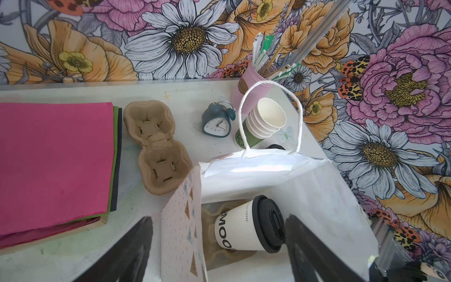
**To get closer to the coffee cup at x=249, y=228, which way should the gripper slide sideways in the camera's view, right or left?**
right

**Suppose a haze effect is added that grows stronger toward the bottom of the picture; which of the coffee cup or the teal alarm clock looks hazier?**
the coffee cup

**Ignoring the half of the frame that the part of the bag at x=301, y=181 is missing from, which half remains to look at, right or left?**
right

**Treated as a south-up map, would the teal alarm clock lie to the north of the coffee cup?**
no

